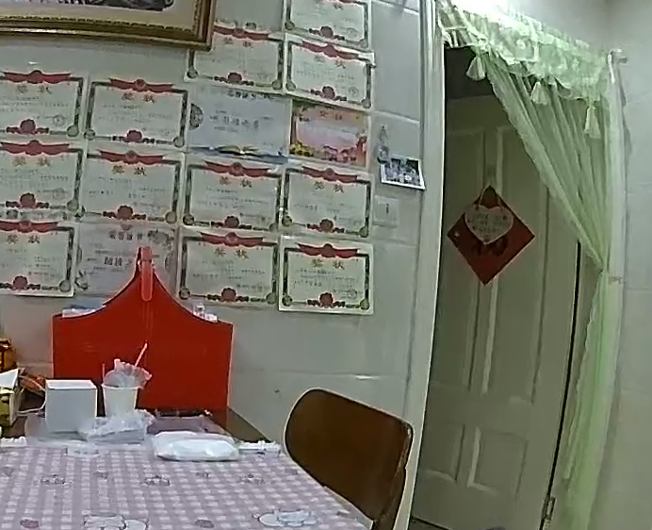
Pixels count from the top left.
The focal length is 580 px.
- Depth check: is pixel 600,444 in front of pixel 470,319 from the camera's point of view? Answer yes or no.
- yes
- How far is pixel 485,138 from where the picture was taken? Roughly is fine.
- 2.5 meters
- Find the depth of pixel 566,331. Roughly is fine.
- 2.2 meters
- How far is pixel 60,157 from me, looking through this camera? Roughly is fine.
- 1.4 meters
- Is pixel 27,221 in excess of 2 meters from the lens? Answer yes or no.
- no
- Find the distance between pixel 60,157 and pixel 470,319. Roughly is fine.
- 1.8 meters
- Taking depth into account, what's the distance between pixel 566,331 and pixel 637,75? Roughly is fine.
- 1.1 meters
